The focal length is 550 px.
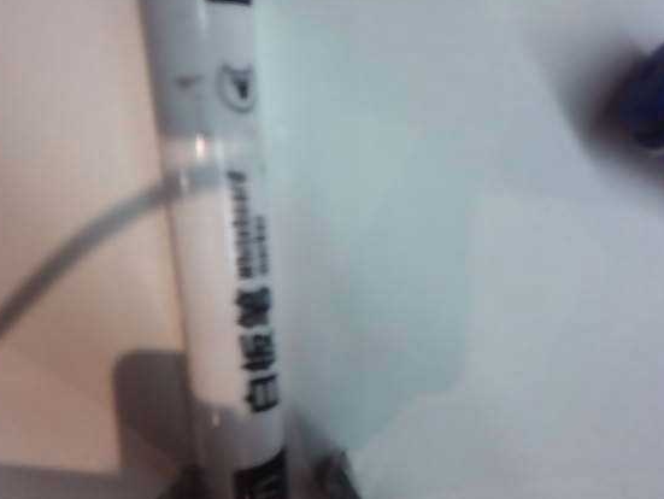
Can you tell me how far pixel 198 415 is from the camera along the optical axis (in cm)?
9.0

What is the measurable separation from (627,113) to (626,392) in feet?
0.15

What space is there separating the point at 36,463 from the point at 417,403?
7.8cm

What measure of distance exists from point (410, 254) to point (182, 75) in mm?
44

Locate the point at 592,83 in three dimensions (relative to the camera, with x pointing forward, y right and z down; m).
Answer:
(0.079, 0.037, -0.023)

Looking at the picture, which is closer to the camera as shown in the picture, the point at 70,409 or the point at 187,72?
the point at 187,72

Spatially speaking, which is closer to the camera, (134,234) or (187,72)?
(187,72)

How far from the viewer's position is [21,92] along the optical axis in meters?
0.09

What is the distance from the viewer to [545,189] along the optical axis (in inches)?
3.31

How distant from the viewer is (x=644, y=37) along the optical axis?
0.08 meters

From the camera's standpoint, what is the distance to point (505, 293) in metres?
0.09

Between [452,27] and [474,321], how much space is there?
46 millimetres

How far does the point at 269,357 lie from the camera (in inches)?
3.40

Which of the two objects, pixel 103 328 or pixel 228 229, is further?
pixel 103 328

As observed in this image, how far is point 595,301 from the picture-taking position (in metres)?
0.09

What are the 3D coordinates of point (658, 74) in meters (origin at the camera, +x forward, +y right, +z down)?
(0.074, 0.043, -0.023)

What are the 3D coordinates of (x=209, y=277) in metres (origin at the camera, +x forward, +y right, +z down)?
(0.081, -0.018, 0.004)

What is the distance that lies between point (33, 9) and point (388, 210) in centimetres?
6.4

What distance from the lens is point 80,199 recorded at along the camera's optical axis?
9.3 cm

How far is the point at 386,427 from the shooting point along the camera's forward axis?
98 mm

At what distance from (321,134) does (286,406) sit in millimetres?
49
